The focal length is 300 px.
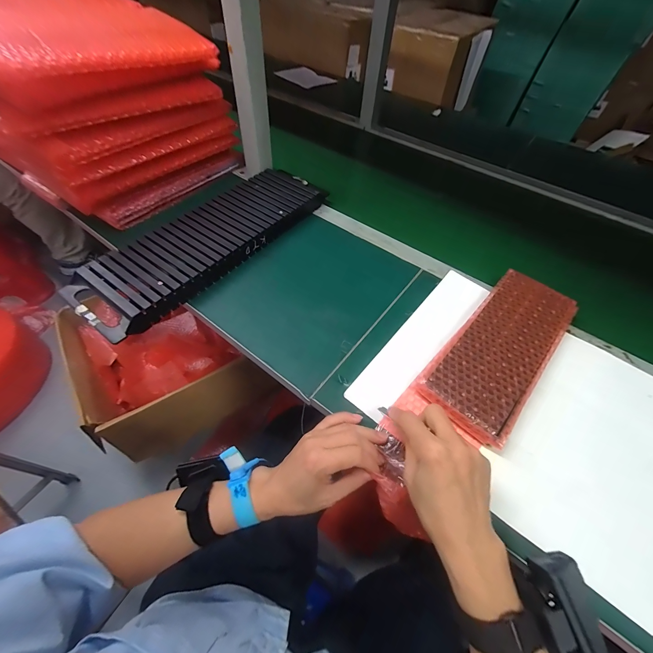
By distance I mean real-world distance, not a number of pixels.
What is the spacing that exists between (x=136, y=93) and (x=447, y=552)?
2.313ft

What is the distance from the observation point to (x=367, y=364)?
388mm

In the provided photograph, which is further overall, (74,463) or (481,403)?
(74,463)

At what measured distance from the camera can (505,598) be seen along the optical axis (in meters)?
0.224

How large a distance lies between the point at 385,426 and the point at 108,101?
0.606m

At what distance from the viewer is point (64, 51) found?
38.2cm

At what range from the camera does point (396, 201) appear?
38.89 inches

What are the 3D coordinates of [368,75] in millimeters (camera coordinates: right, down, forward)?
(112, -664, 784)

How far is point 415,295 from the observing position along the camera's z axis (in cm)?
46.8

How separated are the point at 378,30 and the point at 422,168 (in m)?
0.347

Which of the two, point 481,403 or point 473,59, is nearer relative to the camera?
point 481,403

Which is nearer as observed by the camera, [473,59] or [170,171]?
[170,171]

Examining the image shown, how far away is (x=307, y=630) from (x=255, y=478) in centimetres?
35.3

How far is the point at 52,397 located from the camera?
45.03 inches

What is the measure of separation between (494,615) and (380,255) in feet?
1.516

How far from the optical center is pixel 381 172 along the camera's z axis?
93.0 cm

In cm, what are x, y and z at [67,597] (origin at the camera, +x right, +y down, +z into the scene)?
(-19.3, 20.3, 22.2)

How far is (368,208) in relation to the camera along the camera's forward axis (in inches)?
39.61

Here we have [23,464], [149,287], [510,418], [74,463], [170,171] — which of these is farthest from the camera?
[74,463]

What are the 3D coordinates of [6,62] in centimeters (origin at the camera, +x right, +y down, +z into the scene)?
(-38.6, -31.8, 35.8)

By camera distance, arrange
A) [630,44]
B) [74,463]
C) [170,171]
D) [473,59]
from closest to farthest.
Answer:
[170,171], [74,463], [473,59], [630,44]

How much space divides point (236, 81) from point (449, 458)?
644 mm

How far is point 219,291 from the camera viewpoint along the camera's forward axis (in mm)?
454
